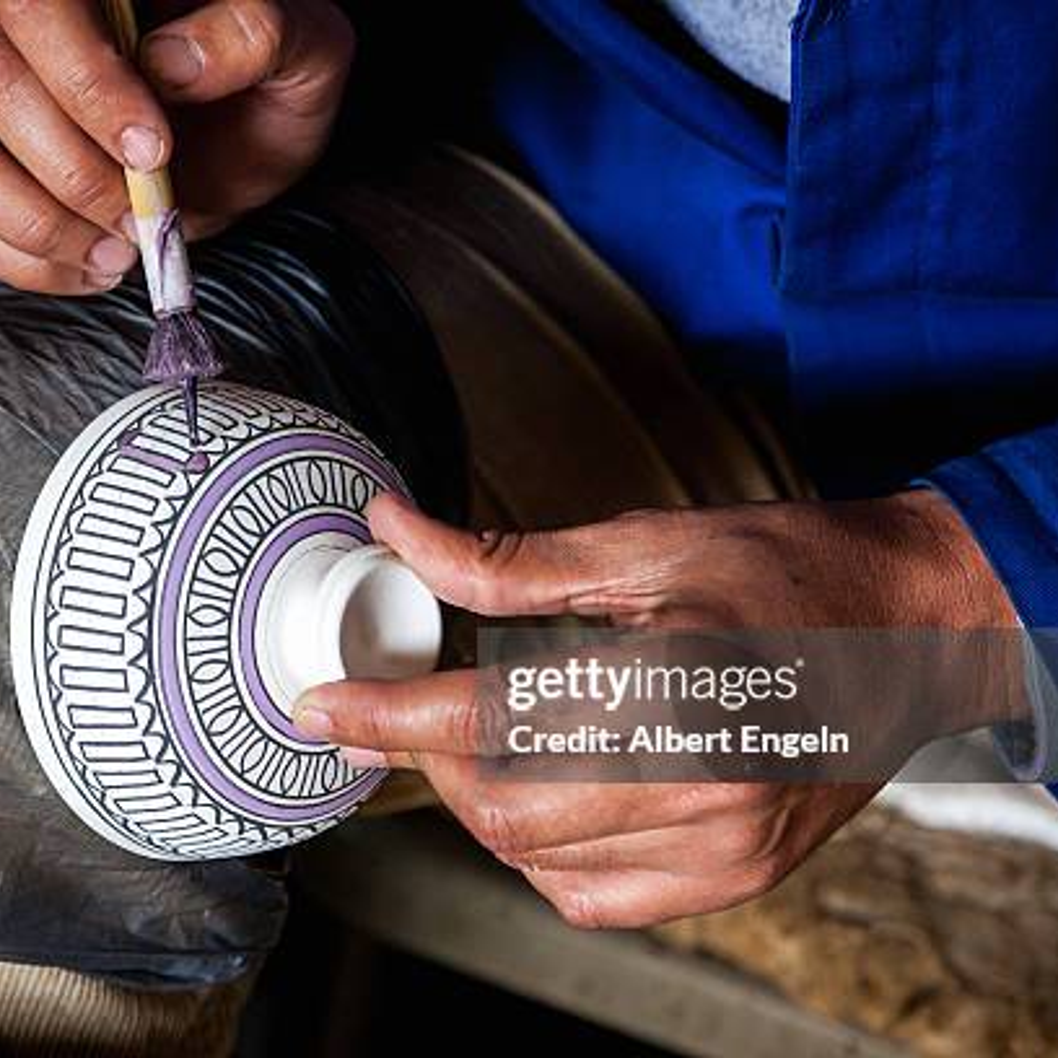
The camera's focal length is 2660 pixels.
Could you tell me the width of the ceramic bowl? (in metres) 0.125 meters
